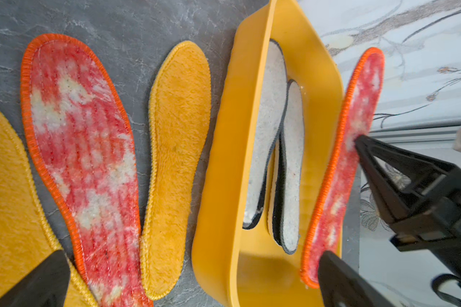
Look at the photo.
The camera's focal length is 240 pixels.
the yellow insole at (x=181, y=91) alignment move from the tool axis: left: 0.015 metres / up: 0.005 metres
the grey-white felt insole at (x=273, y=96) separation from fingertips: 0.282 metres
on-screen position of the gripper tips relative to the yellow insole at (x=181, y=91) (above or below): below
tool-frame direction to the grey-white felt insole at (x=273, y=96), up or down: down
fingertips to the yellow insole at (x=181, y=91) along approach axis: 0.179 metres
